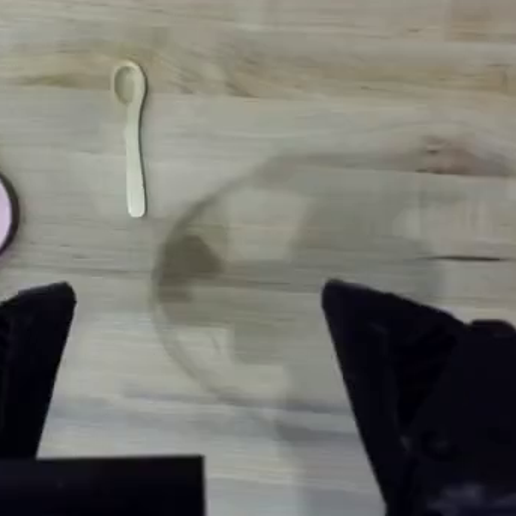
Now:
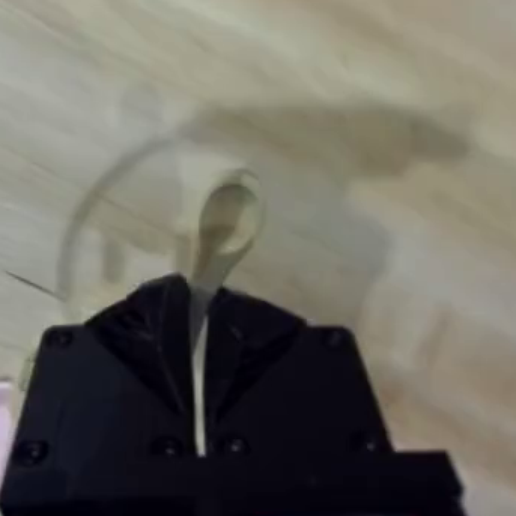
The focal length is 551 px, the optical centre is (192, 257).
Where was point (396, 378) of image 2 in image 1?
[253, 52]
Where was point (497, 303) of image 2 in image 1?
out of view
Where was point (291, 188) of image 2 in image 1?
out of view
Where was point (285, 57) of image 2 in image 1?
out of view
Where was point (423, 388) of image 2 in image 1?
[279, 52]
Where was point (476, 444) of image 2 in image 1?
[345, 84]
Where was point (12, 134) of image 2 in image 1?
out of view
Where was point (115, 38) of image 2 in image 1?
out of view
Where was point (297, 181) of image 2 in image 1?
out of view
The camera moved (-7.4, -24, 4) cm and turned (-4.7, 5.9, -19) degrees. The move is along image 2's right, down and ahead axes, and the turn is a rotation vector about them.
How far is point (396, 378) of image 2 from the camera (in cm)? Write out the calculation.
In image 1: (253, 52)
Lens distortion: small
Without the rotation = (253, 52) rotated by (4.7, -5.9, 19) degrees = (270, 25)
Shift in y = 25 - 378 = -353 px
Pixels from centre = 25 - 257 = -232 px
Depth = (focal length * move down - pixels from centre * move ahead) / shift = (551 * (-24) - (-232) * 4) / (-353) = (-13224 - (-928)) / (-353) = -12296 / (-353) = 34.8 cm
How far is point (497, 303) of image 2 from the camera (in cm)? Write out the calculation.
In image 1: out of view, so can't triangulate
Depth ≈ 34.0 cm
